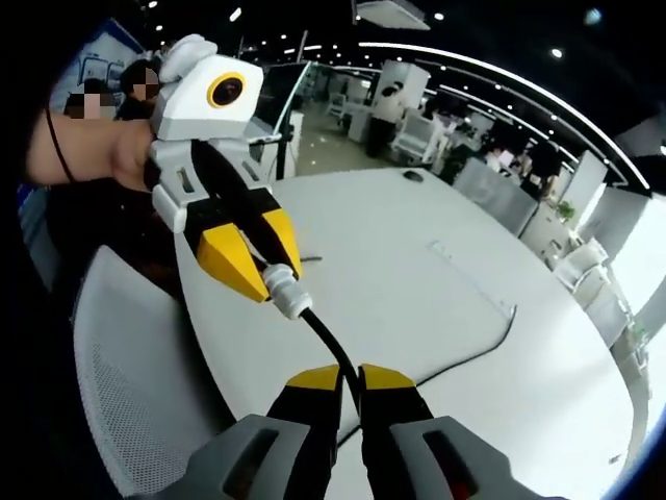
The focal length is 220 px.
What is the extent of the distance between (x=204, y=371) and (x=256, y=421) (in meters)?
0.297

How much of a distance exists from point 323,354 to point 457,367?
24.2 cm

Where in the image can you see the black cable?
(328,338)

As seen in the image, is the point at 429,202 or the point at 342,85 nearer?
the point at 429,202

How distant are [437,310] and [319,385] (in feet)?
1.290

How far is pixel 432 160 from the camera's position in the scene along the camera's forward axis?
267.0 cm

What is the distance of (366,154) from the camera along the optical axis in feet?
11.143

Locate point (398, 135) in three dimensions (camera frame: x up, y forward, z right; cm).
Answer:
(158.4, 246.6, 70.3)

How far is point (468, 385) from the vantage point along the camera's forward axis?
0.977 ft

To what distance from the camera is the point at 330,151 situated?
10.333 feet

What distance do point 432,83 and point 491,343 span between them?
6.472 m

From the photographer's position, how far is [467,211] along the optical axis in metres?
0.844

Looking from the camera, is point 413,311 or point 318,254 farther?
point 318,254

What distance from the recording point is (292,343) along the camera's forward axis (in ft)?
1.019

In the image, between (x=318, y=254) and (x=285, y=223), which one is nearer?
(x=285, y=223)

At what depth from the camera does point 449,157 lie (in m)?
2.260

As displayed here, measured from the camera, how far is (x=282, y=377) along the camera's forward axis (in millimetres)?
268

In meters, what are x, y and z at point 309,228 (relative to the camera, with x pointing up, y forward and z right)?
(0.071, 0.514, -0.080)
